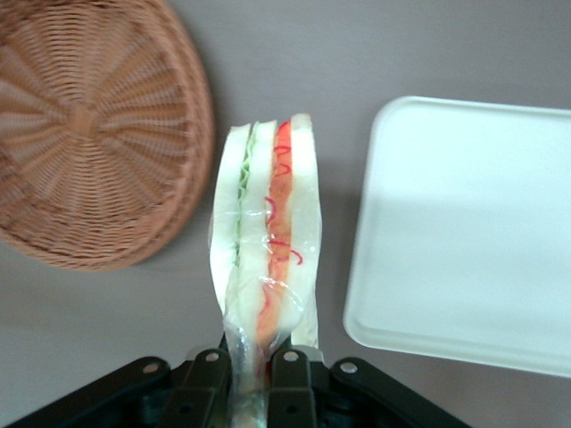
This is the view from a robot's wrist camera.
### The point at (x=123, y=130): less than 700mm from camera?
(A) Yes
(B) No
(A) Yes

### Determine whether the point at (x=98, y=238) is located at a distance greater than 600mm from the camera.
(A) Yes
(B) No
(B) No

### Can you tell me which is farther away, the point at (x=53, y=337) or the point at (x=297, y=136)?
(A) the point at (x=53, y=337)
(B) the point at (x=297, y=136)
(A) the point at (x=53, y=337)

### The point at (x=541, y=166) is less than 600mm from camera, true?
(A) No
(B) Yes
(B) Yes

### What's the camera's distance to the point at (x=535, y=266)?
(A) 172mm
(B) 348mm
(B) 348mm

